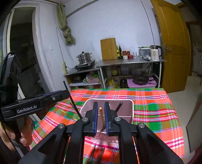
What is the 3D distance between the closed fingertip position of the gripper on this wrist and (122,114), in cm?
13.6

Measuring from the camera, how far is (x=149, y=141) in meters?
0.045

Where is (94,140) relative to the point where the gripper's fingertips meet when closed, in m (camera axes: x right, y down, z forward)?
(-0.024, 0.175, 0.107)

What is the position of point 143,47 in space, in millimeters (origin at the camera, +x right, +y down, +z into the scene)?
(740, -639, 1082)

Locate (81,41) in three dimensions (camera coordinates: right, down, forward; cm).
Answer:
(-41.6, -94.8, 149.3)

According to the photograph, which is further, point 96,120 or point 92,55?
point 92,55

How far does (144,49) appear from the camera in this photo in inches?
42.65

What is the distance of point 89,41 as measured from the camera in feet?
4.791

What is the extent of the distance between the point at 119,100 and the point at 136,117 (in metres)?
0.149

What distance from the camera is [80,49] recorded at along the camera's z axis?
1.583 m

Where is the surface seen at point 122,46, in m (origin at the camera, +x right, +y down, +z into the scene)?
(0.429, -0.749, 1.359)

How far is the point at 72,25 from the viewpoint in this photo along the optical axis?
131.9cm

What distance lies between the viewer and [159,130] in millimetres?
193

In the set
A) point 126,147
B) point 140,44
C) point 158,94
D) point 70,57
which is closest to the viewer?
point 126,147

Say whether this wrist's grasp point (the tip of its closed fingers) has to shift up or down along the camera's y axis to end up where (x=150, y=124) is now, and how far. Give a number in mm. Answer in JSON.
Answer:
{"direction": "down", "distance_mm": 123}

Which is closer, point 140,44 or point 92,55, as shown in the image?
point 140,44

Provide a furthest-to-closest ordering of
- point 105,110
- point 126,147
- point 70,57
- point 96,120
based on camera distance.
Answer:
point 70,57
point 105,110
point 96,120
point 126,147

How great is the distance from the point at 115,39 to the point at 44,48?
4.315 ft

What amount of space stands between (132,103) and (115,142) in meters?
0.144

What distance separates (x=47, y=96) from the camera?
0.353 feet

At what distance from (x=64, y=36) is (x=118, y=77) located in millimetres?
1520

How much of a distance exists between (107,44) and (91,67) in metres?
0.577

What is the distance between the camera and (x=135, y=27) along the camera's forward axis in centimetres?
109.3

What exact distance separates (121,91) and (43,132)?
537 millimetres

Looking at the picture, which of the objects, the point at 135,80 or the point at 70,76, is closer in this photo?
the point at 135,80

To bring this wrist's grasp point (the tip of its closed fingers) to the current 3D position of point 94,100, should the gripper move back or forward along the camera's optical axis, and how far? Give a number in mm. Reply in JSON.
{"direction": "forward", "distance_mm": 122}

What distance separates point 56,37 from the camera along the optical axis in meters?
1.118
